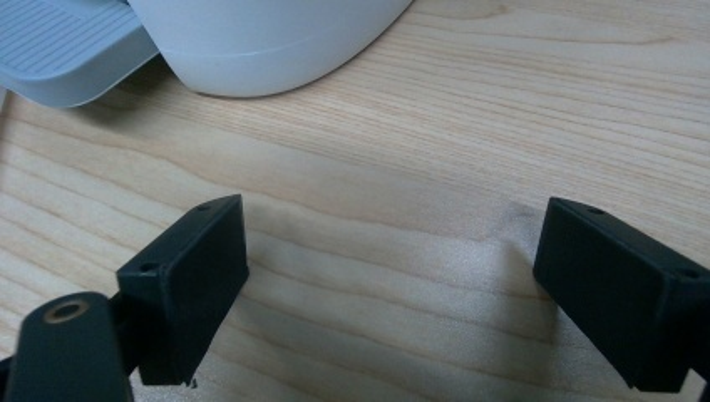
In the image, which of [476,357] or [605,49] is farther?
[605,49]

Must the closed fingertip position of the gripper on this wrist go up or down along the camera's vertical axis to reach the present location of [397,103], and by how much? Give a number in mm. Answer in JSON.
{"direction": "up", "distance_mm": 41}

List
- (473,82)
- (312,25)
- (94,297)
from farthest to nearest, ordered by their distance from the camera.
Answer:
(473,82), (312,25), (94,297)

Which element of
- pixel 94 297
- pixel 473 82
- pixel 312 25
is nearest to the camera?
pixel 94 297

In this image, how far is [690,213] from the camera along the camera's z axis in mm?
109

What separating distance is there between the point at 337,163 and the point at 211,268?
0.057 meters

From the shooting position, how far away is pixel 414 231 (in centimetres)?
10.7

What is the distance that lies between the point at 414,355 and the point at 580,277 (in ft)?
0.140

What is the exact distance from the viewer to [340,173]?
0.381ft

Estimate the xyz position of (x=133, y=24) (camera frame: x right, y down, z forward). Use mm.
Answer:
(-64, -51, 104)

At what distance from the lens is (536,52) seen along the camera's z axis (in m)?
0.141

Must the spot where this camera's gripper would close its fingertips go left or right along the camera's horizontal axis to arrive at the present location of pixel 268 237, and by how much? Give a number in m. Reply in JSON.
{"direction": "left", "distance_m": 0.034}

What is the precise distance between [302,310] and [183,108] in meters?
0.084

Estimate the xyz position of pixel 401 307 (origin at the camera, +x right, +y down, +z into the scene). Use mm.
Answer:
(12, 28, 97)

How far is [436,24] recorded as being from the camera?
149 millimetres

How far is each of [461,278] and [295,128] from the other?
0.236ft

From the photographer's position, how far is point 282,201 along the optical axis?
11.2 cm

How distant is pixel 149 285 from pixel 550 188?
0.111 m

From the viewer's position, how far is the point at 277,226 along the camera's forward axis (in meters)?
0.108

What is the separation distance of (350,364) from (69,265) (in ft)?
0.276

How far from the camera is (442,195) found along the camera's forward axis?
11.2cm

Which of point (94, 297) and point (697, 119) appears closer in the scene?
point (94, 297)

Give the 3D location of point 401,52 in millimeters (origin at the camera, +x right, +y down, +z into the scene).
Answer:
(18, -57, 141)

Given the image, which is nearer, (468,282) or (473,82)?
(468,282)

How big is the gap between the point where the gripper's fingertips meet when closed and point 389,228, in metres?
0.006

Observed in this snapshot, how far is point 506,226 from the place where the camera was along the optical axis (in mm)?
108

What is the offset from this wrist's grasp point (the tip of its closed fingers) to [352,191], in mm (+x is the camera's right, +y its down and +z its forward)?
(-9, -9, 1)
